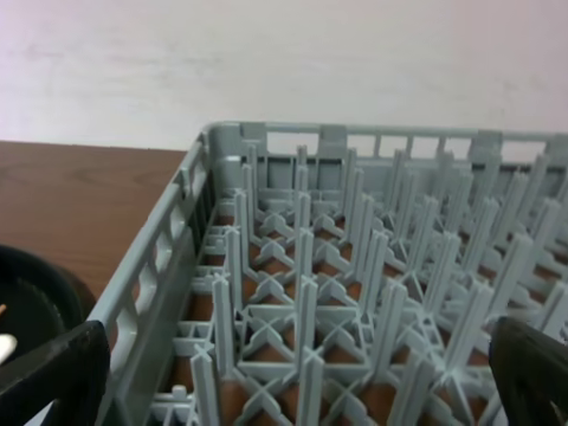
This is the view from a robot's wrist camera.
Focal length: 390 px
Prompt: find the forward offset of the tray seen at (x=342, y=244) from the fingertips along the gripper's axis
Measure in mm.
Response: Approx. 277 millimeters.

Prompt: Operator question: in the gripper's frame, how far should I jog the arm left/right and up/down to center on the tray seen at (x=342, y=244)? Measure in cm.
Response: Shift 4.6 centimeters to the right and 12.5 centimeters down.

